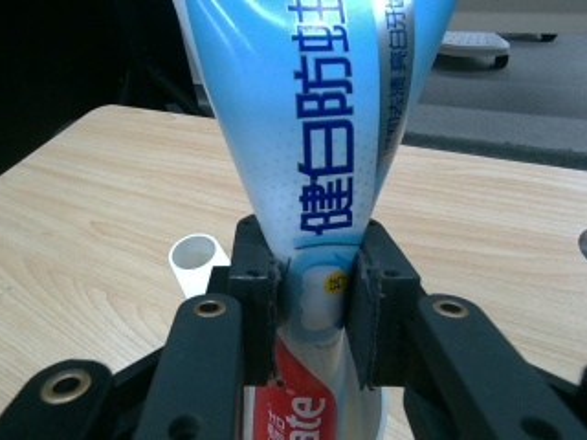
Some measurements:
Is the toothpaste tube at (323, 138) further away from the camera than the spot at (558, 68)?
[a] Yes
[b] No
-> [b]
How far is the spot at (523, 279) from where the picture was taken?
[a] 385 mm
[b] 261 mm
-> [b]
Camera-wise, the spot at (369, 341) or the spot at (520, 79), which is closer?
[a] the spot at (369, 341)
[b] the spot at (520, 79)
-> [a]
If I'm looking through this camera, how far away is the spot at (134, 72)?
[a] 12379 mm
[b] 1373 mm
[c] 5948 mm
[d] 2858 mm
-> [b]
From the camera, how far is the spot at (50, 340)?
[a] 257 mm
[b] 141 mm
-> [a]
Give the 3D distance separating the toothpaste tube at (323, 138) and the spot at (134, 72).
[a] 1508 mm
[b] 808 mm
-> [a]
How far off is the spot at (202, 121) from whoever took this picture?
[a] 449 mm
[b] 674 mm
-> [a]
Compute the norm of the vector from the spot at (202, 121) to the spot at (520, 79).
[a] 1581 mm
[b] 3079 mm
-> [a]
